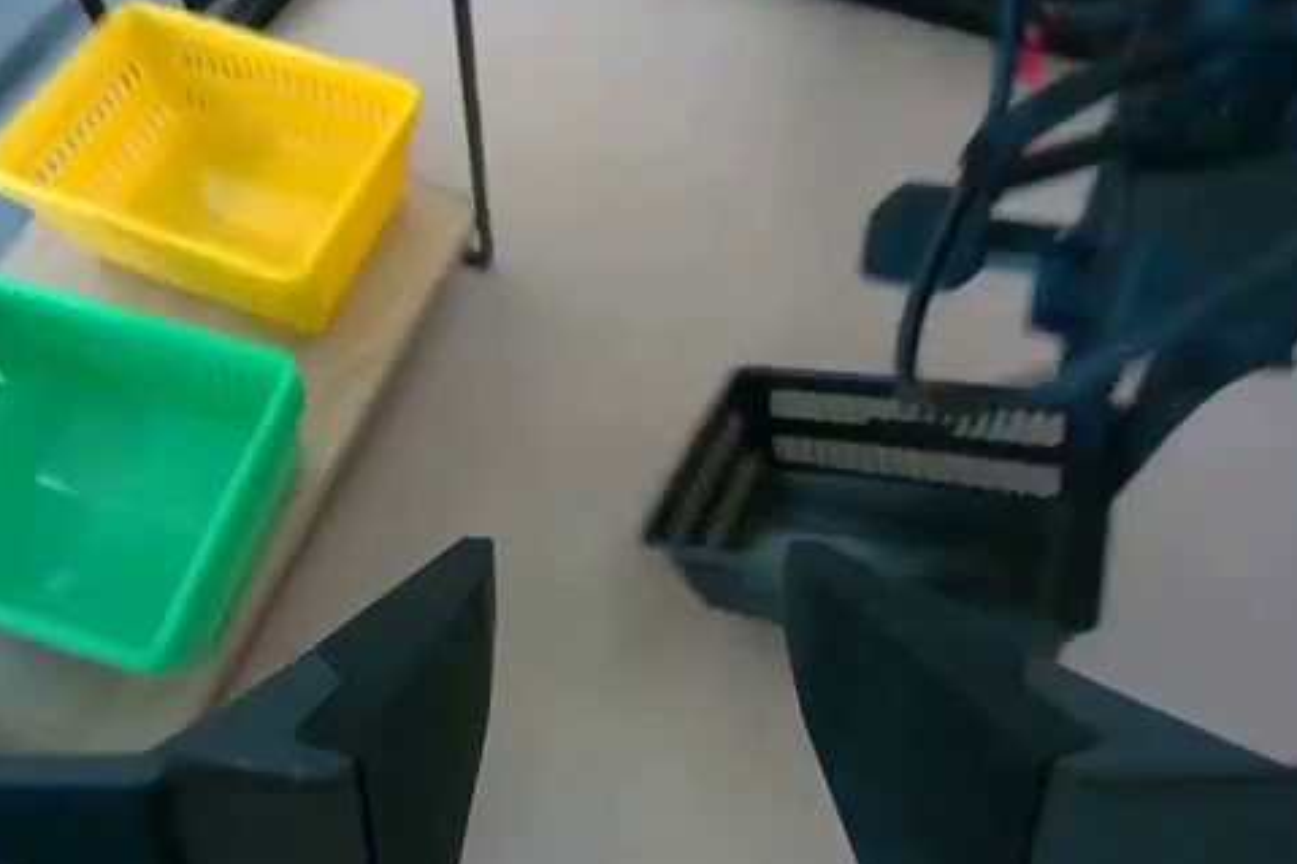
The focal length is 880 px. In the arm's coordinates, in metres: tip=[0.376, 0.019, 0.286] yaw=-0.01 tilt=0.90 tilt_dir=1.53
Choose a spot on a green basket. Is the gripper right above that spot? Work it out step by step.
Green basket: at (33, 469)
Spot straight below the gripper: (562, 835)
Error right in the picture ≈ -0.221 m
Error up in the picture ≈ 0.130 m
Picture right, in the arm's axes = (cos(yaw), sin(yaw)) = (cos(-0.01), sin(-0.01)) = (1.000, -0.010)
Picture up, in the arm's axes = (-sin(yaw), cos(yaw)) = (0.010, 1.000)
Move = error right × picture right + error up × picture up = -0.221 × (1.000, -0.010) + 0.130 × (0.010, 1.000) = (-0.220, 0.132) m
Target = tip + move = (0.376, 0.019) + (-0.220, 0.132) = (0.156, 0.151) m
Length of the move = √((-0.220)² + 0.132²) = 0.257 m
Lined up (within 0.02 m)? 0.257 ≥ 0.02, so no
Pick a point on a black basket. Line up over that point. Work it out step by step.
Black basket: at (962, 497)
Spot straight below the gripper: (562, 835)
Error right in the picture ≈ 0.168 m
Error up in the picture ≈ 0.127 m
Picture right, in the arm's axes = (cos(yaw), sin(yaw)) = (cos(-0.01), sin(-0.01)) = (1.000, -0.010)
Picture up, in the arm's axes = (-sin(yaw), cos(yaw)) = (0.010, 1.000)
Move = error right × picture right + error up × picture up = 0.168 × (1.000, -0.010) + 0.127 × (0.010, 1.000) = (0.169, 0.125) m
Target = tip + move = (0.376, 0.019) + (0.169, 0.125) = (0.545, 0.144) m
Length of the move = √(0.169² + 0.125²) = 0.210 m
Lined up already (within 0.02 m)? 0.210 ≥ 0.02, so no
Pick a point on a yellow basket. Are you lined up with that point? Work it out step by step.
Yellow basket: at (209, 144)
Spot straight below the gripper: (562, 835)
Error right in the picture ≈ -0.179 m
Error up in the picture ≈ 0.302 m
Picture right, in the arm's axes = (cos(yaw), sin(yaw)) = (cos(-0.01), sin(-0.01)) = (1.000, -0.010)
Picture up, in the arm's axes = (-sin(yaw), cos(yaw)) = (0.010, 1.000)
Move = error right × picture right + error up × picture up = -0.179 × (1.000, -0.010) + 0.302 × (0.010, 1.000) = (-0.176, 0.304) m
Target = tip + move = (0.376, 0.019) + (-0.176, 0.304) = (0.200, 0.323) m
Length of the move = √((-0.176)² + 0.304²) = 0.351 m
Lined up (within 0.02 m)? 0.351 ≥ 0.02, so no
